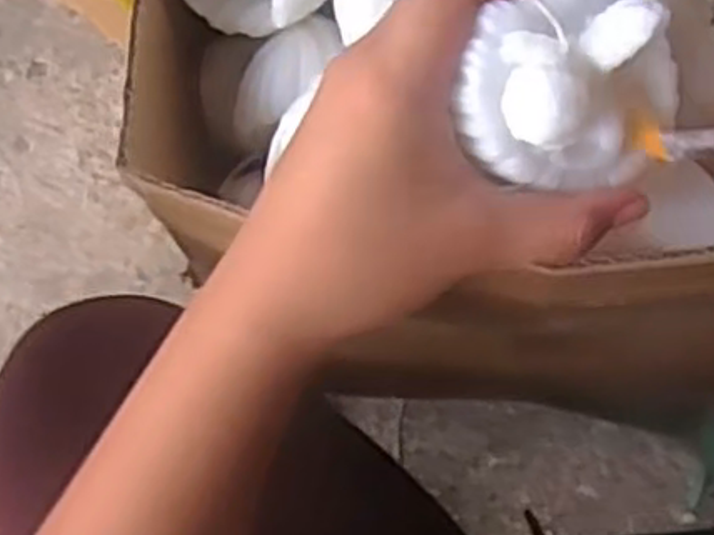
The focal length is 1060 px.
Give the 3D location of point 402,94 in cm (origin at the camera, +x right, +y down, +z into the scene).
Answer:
(1.3, -4.9, 29.7)

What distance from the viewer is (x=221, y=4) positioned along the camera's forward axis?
432 mm

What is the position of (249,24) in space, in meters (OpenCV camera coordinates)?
(-0.043, -0.098, 0.428)

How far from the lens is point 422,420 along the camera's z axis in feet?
3.29

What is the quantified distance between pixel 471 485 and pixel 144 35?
653mm

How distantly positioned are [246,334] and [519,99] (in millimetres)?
101

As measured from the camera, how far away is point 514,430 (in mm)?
984

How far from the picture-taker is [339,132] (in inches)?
11.99

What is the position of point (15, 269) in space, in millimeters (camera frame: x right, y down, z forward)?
(-333, -3, 1123)

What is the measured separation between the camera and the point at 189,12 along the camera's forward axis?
0.44 meters

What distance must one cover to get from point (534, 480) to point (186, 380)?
70.1 cm

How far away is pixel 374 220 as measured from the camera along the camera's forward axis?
30.4 centimetres

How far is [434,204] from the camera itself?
0.30 meters

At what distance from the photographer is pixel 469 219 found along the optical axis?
0.30m

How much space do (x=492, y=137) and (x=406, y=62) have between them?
0.108 ft

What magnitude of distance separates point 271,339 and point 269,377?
0.035 feet

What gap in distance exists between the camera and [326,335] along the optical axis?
1.010 ft
